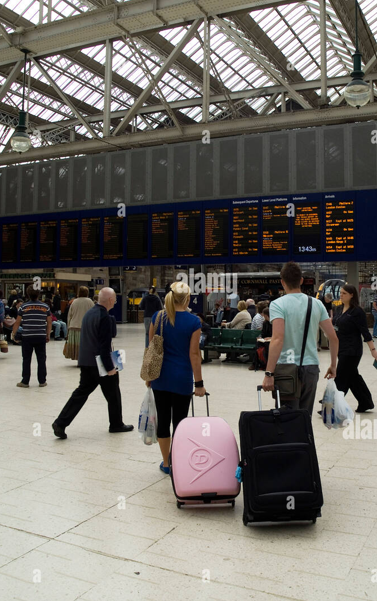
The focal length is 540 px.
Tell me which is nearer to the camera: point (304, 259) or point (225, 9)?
point (225, 9)

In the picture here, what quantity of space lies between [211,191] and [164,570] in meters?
16.1

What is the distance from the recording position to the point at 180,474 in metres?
3.68

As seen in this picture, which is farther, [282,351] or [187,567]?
[282,351]

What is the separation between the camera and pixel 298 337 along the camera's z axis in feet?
13.2

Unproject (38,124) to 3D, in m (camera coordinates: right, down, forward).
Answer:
(-8.98, -10.60, 32.68)

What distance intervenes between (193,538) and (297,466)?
0.78 m

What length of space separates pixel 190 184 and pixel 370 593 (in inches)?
661

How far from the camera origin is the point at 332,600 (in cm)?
252

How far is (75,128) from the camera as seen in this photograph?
34690 millimetres

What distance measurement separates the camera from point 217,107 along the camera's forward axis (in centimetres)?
3046

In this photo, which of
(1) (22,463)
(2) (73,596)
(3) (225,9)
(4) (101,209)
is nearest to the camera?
(2) (73,596)

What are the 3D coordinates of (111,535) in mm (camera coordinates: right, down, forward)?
(-478, 1459, 3313)

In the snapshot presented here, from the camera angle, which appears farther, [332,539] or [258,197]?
[258,197]

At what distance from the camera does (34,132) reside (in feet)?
79.6

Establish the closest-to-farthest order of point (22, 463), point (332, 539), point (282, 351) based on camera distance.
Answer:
point (332, 539) < point (282, 351) < point (22, 463)

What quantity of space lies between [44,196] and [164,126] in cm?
1465

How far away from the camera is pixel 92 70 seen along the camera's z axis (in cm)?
2787

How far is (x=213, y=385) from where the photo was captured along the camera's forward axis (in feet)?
29.7

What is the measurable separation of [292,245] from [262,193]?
207 cm

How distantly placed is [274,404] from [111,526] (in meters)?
3.65

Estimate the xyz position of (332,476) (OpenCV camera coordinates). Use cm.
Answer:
(121, 147, 442)

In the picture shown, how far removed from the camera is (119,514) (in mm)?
3653
